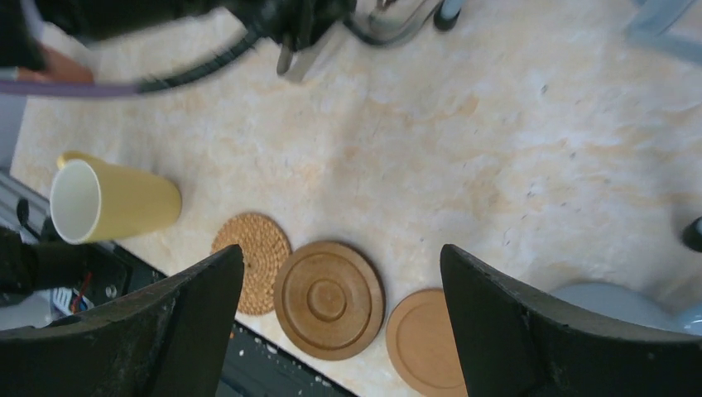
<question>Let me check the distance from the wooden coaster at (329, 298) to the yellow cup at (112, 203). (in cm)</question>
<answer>22.7 centimeters</answer>
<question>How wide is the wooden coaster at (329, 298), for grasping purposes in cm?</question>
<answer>10.7 centimeters</answer>
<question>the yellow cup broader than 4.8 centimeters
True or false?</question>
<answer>true</answer>
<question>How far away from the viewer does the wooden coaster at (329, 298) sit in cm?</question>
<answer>33.5 centimeters</answer>
